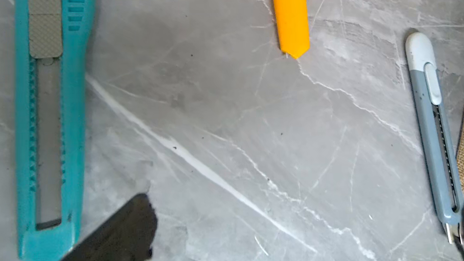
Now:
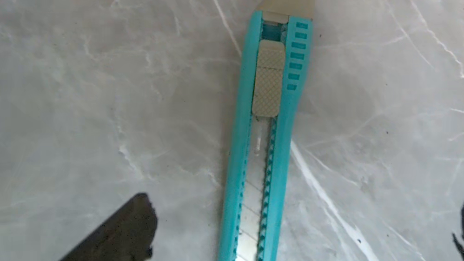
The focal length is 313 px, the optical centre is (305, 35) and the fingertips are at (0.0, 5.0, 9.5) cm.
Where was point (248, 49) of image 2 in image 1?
[19, 1]
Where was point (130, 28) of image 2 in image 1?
out of view
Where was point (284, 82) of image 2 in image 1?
[64, 25]
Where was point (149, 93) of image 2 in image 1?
out of view
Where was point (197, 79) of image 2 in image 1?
out of view
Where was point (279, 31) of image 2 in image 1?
out of view
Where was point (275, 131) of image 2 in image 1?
[63, 69]
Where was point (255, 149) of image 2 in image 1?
[46, 90]
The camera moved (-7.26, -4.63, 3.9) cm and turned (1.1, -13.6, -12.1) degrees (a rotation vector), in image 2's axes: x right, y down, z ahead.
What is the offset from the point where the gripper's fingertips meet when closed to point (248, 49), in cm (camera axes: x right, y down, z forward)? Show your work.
Same point in image 1: (19, 1)
Lens distortion: small
Without the rotation = (19, 1) rotated by (-1.1, 13.6, 12.1) degrees = (143, -31)
Disparity in x = 143 - 248 = -105 px
Pixels from centre = 143 - 305 = -162 px
Depth = (focal length * move right - pixels from centre * move ahead) / disparity = (313 * (-7.26) - (-162) * 3.9) / (-105) = (-2272.38 - (-631.8)) / (-105) = -1640.58 / (-105) = 15.6 cm
Right of the camera = (x - centre x) * depth / focal length = (248 - 305) * 15.6 / 313 = -2.8 cm
Down from the camera = (y - centre y) * depth / focal length = (49 - 35) * 15.6 / 313 = 0.7 cm
From the fingertips = (right, down, depth) - fingertips = (-2.8, 0.7, 15.6) - (0.0, 5.0, 9.5) = (-2.8, -4.3, 6.1) cm
Between the fingers? no
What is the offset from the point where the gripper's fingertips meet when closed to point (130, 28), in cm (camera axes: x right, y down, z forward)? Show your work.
Same point in image 1: out of view, so can't triangulate
Estimated depth: about 15.4 cm
Right of the camera = (x - centre x) * depth / focal length = (130 - 305) * 15.4 / 313 = -8.6 cm
Down from the camera = (y - centre y) * depth / focal length = (28 - 35) * 15.4 / 313 = -0.3 cm
From the fingertips = (right, down, depth) - fingertips = (-8.6, -0.3, 15.4) - (0.0, 5.0, 9.5) = (-8.6, -5.3, 5.9) cm
Between the fingers? no
